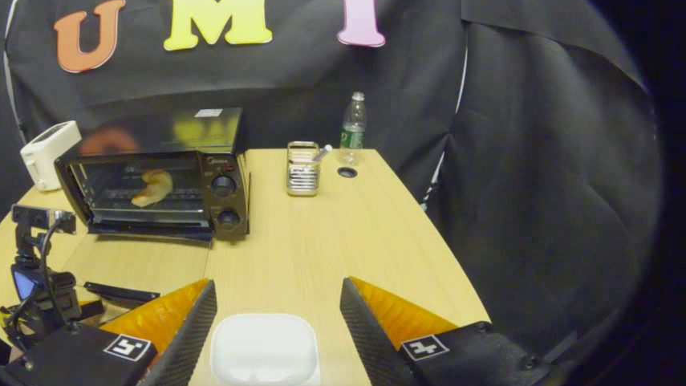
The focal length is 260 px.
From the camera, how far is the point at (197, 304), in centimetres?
10.0 centimetres.
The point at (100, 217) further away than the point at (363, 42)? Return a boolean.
False
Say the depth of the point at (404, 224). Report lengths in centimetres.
54.8 centimetres.
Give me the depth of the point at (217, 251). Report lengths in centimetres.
40.6 centimetres.
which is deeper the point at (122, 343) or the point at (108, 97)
The point at (108, 97).
